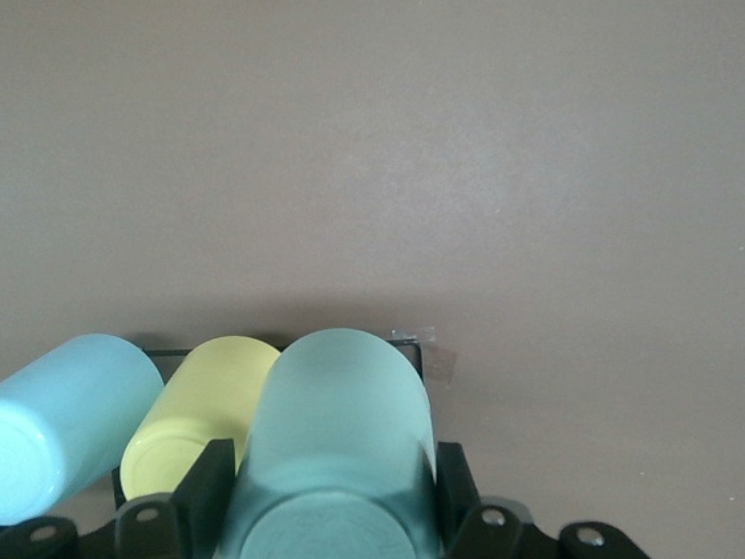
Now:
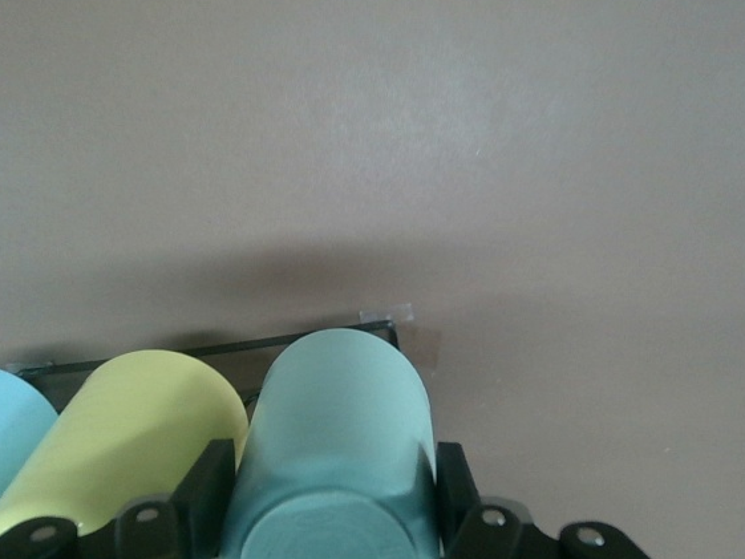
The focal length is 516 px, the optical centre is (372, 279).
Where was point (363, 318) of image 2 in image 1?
[394, 335]
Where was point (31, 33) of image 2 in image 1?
[165, 97]
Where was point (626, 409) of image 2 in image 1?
[609, 433]
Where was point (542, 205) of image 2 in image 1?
[547, 256]
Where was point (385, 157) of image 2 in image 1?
[424, 209]
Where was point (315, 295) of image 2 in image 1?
[358, 313]
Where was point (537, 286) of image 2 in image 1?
[539, 322]
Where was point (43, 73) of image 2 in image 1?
[170, 126]
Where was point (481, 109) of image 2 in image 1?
[502, 178]
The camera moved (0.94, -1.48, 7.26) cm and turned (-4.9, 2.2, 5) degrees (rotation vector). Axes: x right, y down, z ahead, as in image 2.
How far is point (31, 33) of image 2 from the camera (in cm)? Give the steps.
Same point in image 1: (165, 97)
Lens distortion: small
With the camera's turn undone = (165, 97) rotated by (4.9, -2.2, -5) degrees = (116, 63)
Disparity in x = 116 - 31 = 85 px
Pixels from centre = 116 - 372 = -256 px
Depth = (focal length * move right - pixels from centre * move ahead) / disparity = (516 * 0.94 - (-256) * 7.26) / 85 = (485.04 - (-1858.56)) / 85 = 2343.6 / 85 = 27.6 cm
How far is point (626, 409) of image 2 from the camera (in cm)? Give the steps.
Same point in image 1: (609, 433)
Lens distortion: small
With the camera's turn undone = (609, 433) rotated by (4.9, -2.2, -5) degrees = (591, 364)
Disparity in y = 364 - 409 = -45 px
Pixels from centre = 364 - 279 = 85 px
Depth = (focal length * move down - pixels from centre * move ahead) / disparity = (516 * (-1.48) - 85 * 7.26) / (-45) = (-763.68 - 617.1) / (-45) = -1380.78 / (-45) = 30.7 cm
